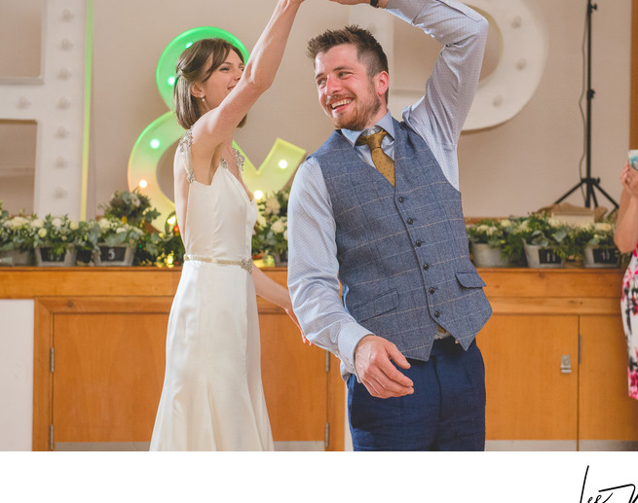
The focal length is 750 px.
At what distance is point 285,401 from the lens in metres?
3.52

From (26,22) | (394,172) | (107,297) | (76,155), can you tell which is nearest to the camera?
(394,172)

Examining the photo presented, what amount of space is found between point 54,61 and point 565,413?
349 cm

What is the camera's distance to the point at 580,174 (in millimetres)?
5384

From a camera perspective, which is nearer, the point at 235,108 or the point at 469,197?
the point at 235,108

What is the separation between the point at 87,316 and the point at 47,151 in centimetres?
144

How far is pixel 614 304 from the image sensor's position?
3.64m

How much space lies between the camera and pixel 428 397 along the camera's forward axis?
1659mm

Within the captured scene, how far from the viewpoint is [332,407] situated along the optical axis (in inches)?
138

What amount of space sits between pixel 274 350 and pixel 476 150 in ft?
8.56

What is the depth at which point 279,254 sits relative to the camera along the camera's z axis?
12.0 feet

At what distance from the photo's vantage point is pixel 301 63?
533 centimetres

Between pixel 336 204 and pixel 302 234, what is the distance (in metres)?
0.11

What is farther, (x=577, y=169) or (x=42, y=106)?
(x=577, y=169)

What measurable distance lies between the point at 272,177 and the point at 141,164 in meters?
0.81

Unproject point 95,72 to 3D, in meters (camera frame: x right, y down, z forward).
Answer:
(-1.57, -1.26, 5.25)

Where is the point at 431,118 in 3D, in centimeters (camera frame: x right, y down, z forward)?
(29, -34, 191)

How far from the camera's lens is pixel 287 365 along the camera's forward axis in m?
3.51

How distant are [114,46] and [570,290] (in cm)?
353

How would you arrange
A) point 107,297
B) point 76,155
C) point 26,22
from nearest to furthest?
point 107,297 → point 76,155 → point 26,22

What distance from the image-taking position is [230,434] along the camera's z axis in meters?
2.29

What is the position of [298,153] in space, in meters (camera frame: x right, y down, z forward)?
(-0.13, -0.60, 4.58)
